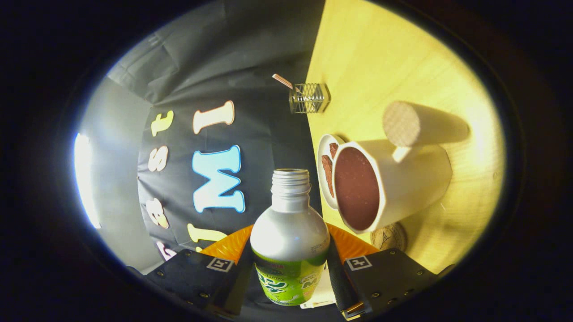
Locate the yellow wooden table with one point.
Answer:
(394, 58)

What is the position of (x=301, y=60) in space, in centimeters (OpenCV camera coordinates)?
(4.8, -58.6, 52.5)

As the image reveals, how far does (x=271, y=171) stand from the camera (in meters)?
0.59

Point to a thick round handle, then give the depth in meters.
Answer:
(403, 125), 0.044 meters

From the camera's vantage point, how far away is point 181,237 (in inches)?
21.94

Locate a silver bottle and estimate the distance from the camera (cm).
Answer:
[288,223], 9.3 cm

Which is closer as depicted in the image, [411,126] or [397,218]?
[411,126]

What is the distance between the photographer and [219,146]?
24.67 inches

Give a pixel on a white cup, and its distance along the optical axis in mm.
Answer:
(403, 184), 66 mm

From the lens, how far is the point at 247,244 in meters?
0.10

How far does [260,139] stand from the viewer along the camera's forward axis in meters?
0.62

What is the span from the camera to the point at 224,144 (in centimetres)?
62.7

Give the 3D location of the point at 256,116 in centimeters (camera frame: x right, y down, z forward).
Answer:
(-16.2, -27.5, 64.3)

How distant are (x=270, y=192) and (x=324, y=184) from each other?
26.7 centimetres

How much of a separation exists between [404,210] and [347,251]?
51 mm

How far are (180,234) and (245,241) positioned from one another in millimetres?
832

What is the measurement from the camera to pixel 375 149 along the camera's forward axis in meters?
0.08

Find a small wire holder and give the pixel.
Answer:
(309, 98)

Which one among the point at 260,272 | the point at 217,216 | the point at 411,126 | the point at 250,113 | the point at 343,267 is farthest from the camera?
the point at 250,113

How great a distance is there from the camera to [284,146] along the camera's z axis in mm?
609

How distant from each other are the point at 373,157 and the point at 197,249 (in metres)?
0.89

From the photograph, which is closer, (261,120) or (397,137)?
(397,137)

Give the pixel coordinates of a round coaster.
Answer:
(388,236)
